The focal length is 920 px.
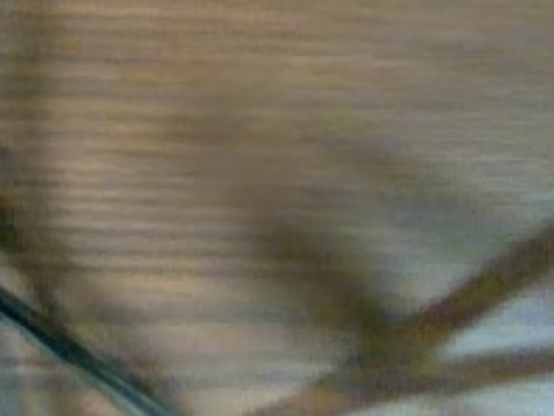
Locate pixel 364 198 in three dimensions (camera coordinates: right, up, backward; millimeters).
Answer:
(10, 1, -117)

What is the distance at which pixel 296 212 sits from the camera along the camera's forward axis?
0.382 ft

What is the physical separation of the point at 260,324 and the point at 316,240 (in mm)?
13

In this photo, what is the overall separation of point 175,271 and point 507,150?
4.3 cm

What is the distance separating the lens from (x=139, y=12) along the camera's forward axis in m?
0.108

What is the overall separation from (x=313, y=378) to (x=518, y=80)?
0.045 metres

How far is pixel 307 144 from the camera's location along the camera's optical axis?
0.375ft

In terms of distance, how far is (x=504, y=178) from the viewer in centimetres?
11.8

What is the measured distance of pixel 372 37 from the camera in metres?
0.112

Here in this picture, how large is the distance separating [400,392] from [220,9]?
55 millimetres

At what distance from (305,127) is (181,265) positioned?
2.3 centimetres

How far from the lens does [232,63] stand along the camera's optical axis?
11.1cm

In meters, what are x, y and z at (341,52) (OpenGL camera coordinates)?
(0.007, 0.019, -0.112)

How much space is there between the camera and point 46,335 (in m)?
0.118

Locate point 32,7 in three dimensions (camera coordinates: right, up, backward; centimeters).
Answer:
(-2.9, 2.4, -10.7)

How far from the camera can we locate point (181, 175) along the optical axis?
0.114m

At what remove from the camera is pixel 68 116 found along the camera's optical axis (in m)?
0.111

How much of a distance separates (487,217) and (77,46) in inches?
2.15
